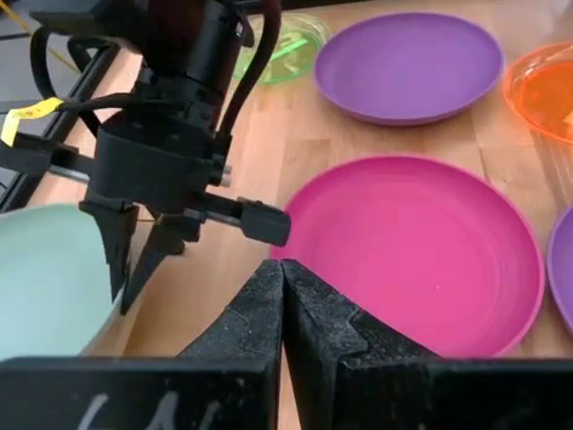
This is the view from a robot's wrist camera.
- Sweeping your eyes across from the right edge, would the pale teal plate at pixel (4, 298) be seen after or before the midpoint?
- after
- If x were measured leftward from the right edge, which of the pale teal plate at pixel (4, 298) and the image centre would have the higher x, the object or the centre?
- the object
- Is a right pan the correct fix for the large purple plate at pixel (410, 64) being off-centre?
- yes
